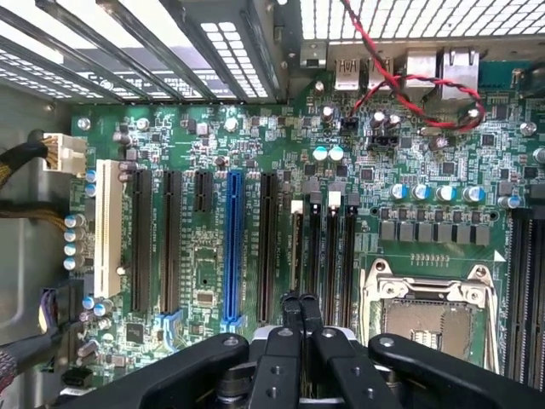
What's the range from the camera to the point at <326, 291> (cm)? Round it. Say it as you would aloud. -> twenty centimetres
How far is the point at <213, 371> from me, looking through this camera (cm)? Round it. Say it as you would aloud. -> nine centimetres
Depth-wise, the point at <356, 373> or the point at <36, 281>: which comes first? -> the point at <356, 373>
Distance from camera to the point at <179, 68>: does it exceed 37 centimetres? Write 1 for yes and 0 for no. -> 0
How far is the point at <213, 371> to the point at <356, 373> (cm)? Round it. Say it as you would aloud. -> four centimetres
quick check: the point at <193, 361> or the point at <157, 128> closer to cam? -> the point at <193, 361>
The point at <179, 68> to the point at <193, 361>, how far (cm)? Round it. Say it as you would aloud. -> thirteen centimetres
